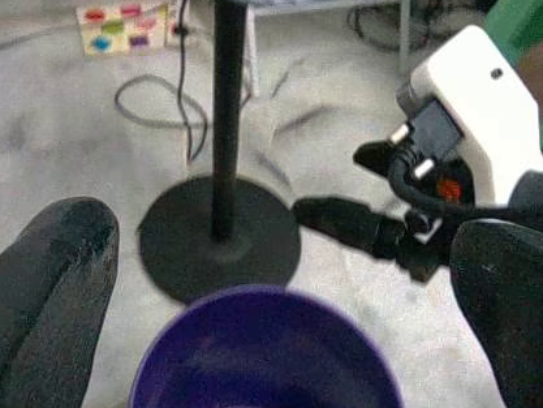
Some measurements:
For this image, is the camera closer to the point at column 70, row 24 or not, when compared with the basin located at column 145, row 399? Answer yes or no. no
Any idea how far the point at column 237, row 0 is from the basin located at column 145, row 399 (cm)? 38.2 cm
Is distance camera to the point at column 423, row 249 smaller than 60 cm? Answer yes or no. yes
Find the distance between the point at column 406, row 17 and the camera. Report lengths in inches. 47.9 in
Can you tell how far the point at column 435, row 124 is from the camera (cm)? 22.4 cm
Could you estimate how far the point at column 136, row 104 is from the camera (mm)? 1083 mm
